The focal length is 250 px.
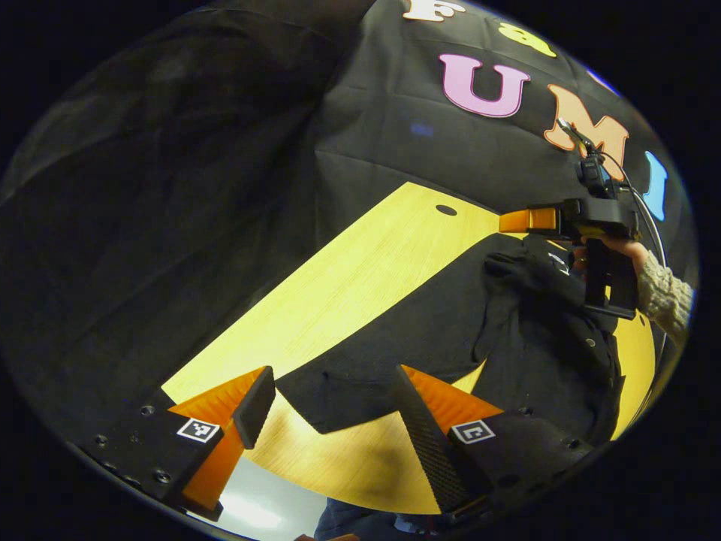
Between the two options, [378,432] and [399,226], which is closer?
[378,432]

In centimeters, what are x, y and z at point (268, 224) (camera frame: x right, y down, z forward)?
(-29.1, -16.9, 70.5)

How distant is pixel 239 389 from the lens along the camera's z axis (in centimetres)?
9.4

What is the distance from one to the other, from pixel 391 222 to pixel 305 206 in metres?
0.567

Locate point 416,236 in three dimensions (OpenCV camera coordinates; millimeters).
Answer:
(94, -64, 386)

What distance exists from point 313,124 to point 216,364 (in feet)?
2.775

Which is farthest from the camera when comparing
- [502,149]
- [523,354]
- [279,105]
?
[502,149]

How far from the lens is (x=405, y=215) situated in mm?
444

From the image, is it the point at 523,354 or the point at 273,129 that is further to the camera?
the point at 273,129

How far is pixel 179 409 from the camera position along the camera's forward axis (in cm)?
6.2

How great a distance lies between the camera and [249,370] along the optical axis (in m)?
0.170

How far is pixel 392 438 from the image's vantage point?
14.3 centimetres

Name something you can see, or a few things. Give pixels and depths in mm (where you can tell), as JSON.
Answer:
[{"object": "black garment", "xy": [428, 330], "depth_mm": 234}, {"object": "knit sleeve", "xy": [665, 293]}, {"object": "yellow wooden table", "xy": [345, 285], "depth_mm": 273}]

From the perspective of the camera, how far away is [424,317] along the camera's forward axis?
9.72 inches

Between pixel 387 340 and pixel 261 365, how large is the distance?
12.0cm

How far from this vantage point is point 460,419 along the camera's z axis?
0.242 ft

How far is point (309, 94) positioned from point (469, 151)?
1.824 feet

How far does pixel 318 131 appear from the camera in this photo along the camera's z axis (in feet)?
2.379
